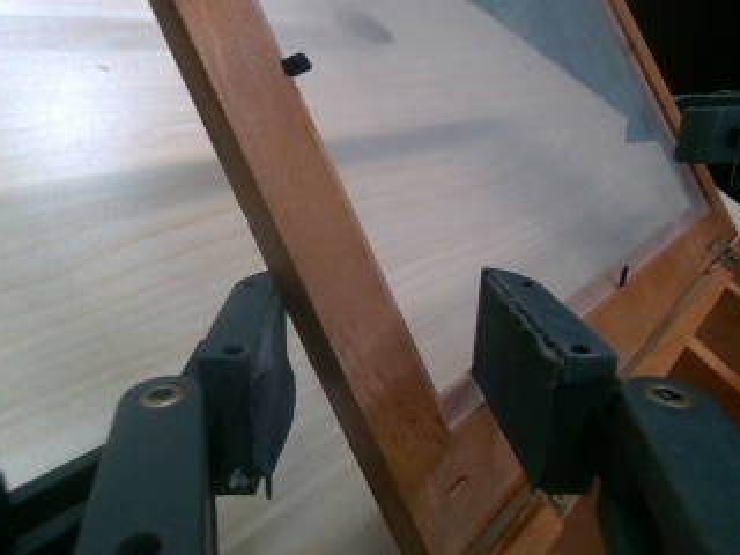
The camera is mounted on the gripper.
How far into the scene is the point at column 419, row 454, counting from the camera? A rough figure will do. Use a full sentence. The z-distance from the camera to the point at column 419, row 454 is 8 centimeters.
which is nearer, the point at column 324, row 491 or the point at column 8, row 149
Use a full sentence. Comparing how far the point at column 324, row 491 and the point at column 8, row 149 are from the camera, the nearer is the point at column 324, row 491.
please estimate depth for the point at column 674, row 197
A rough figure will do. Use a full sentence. The image puts the point at column 674, row 197 at a depth of 23 centimeters.
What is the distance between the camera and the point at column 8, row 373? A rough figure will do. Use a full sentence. The depth at the point at column 8, row 373 is 12 centimeters.
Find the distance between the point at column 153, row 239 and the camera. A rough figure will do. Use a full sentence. The estimated depth of the point at column 153, row 239 from the camera is 17 centimeters.
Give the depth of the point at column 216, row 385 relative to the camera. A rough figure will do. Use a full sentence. The point at column 216, row 385 is at a depth of 7 centimeters.
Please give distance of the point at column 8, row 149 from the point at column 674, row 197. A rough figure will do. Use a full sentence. A straight line from the point at column 8, row 149 to the point at column 674, row 197 would be 27 centimeters long.
